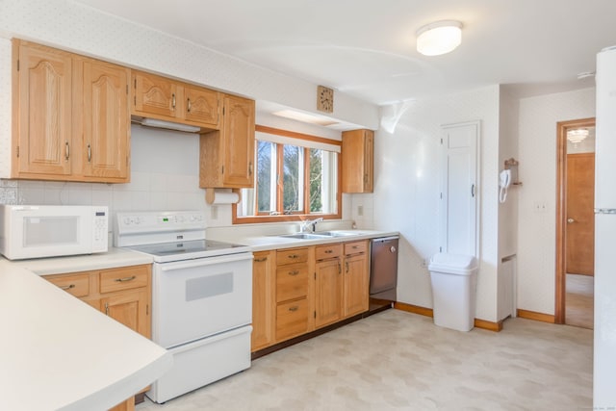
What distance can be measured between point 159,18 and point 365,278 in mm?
2946

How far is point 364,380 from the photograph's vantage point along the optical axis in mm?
2594

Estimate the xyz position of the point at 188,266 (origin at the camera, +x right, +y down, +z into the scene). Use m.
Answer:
(-0.76, 0.38, 2.37)

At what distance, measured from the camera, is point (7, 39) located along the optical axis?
207 cm

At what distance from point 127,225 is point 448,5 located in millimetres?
2516

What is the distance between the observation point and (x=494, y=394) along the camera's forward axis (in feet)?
7.93

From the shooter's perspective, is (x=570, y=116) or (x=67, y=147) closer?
(x=67, y=147)

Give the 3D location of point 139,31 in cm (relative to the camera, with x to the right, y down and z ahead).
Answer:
(-111, -114, 246)

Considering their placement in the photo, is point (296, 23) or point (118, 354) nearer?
point (118, 354)

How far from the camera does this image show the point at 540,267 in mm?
4008

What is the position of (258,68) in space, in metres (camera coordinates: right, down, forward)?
(-0.42, -1.15, 3.17)

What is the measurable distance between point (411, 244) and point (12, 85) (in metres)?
3.76

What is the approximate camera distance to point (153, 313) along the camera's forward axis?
2.29 m

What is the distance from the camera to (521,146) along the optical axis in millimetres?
4109

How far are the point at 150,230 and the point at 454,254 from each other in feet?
9.55

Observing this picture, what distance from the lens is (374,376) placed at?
2.65 metres

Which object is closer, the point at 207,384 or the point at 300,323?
the point at 207,384

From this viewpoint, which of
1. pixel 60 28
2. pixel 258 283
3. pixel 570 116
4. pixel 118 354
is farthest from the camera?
pixel 570 116

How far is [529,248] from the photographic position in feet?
13.4

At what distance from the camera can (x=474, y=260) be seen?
12.2 feet

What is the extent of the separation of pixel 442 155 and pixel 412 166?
0.38 metres

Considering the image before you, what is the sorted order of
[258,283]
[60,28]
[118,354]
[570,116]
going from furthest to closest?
[570,116]
[258,283]
[60,28]
[118,354]

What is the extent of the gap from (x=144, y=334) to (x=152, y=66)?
1734 millimetres
